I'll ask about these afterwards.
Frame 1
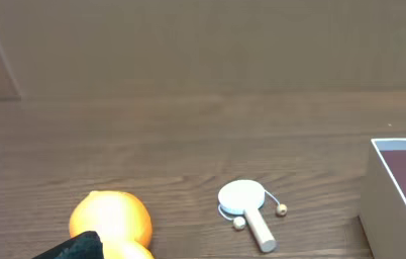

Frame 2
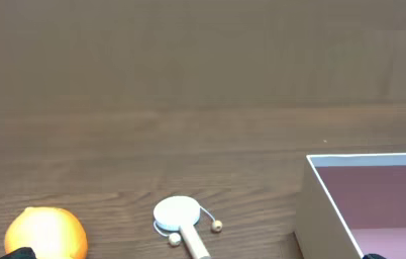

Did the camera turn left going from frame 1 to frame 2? No
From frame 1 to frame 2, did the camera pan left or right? Right
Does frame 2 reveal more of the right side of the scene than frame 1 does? Yes
